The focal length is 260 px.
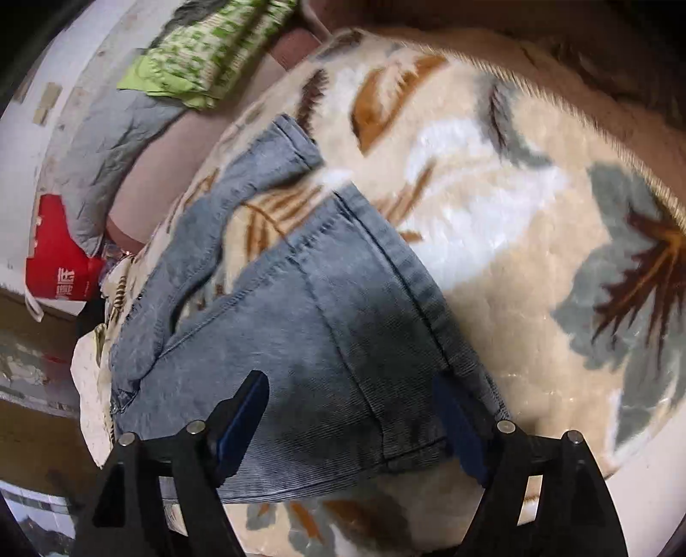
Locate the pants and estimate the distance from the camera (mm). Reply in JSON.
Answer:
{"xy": [309, 326], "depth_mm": 161}

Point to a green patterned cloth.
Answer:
(206, 47)

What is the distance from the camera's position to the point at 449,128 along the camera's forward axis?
14.8 cm

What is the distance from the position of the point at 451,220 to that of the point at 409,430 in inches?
4.36

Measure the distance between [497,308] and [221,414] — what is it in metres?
0.123

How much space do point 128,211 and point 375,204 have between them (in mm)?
744

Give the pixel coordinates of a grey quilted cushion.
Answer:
[107,154]

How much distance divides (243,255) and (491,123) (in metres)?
0.215

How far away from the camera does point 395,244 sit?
0.139 metres

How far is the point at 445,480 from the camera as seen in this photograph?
9.9 cm

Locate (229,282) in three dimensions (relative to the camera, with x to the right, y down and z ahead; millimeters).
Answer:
(-103, -16, 214)

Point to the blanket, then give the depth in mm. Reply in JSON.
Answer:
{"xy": [493, 206], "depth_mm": 121}

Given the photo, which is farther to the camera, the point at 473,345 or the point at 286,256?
the point at 286,256

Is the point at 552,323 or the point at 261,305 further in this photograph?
the point at 261,305

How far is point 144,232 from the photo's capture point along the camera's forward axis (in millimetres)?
576

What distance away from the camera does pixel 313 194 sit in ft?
0.668

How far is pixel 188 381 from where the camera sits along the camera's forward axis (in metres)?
0.219

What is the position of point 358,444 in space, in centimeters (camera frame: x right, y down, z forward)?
(0.6, 7.4, 12.3)

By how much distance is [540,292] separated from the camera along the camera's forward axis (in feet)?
0.326

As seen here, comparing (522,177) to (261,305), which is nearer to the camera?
(522,177)

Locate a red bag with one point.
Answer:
(56,262)

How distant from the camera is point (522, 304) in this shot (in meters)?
0.103
